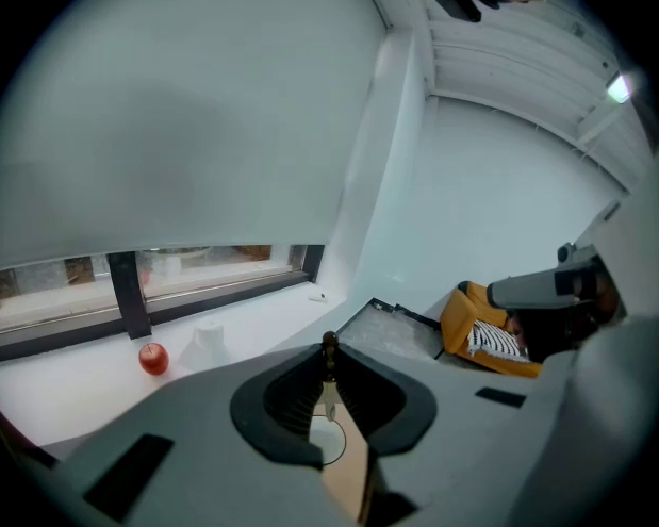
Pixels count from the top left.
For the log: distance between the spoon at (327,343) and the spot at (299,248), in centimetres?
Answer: About 100.4 cm, straight-line.
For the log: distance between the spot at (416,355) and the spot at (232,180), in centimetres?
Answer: About 160.9 cm, straight-line.
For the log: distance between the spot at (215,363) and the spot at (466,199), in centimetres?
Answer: About 217.8 cm, straight-line.
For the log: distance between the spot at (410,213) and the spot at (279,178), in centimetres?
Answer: About 152.0 cm, straight-line.
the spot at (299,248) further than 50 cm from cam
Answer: Yes.
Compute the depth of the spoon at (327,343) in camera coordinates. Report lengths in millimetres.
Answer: The spoon at (327,343) sits about 109 mm away.
